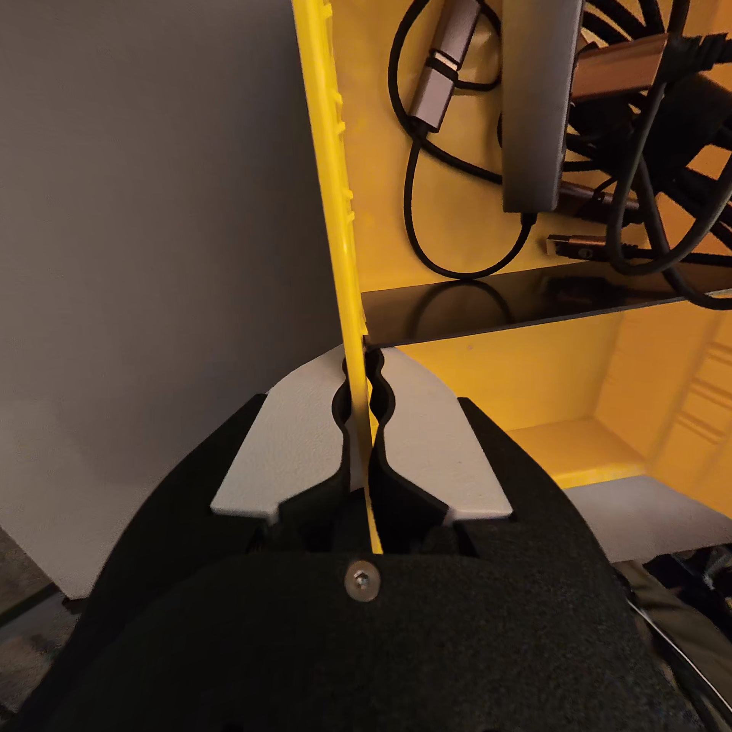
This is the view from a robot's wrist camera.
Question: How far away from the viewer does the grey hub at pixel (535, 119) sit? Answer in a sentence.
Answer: The depth is 0.111 metres.

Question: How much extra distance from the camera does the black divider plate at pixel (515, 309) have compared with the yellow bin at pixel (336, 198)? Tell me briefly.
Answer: Roughly 0.055 metres farther from the camera.

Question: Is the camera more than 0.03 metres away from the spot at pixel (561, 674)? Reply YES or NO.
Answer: YES

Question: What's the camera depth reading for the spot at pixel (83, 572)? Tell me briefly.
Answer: Maybe 0.266 metres.

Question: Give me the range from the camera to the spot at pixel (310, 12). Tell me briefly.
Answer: Roughly 0.067 metres.

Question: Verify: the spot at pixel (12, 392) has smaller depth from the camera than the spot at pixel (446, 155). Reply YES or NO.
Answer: NO

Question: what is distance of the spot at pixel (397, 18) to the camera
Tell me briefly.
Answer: 0.132 metres from the camera.

